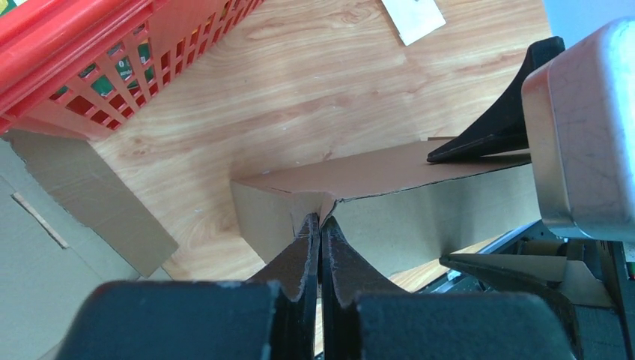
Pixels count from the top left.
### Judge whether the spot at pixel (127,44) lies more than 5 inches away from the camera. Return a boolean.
True

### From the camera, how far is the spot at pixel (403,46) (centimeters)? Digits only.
43.8

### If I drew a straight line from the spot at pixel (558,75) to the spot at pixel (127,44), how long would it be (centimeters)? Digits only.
17.3

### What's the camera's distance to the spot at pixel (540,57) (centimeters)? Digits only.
11.4

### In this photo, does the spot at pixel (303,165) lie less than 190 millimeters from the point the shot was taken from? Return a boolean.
False

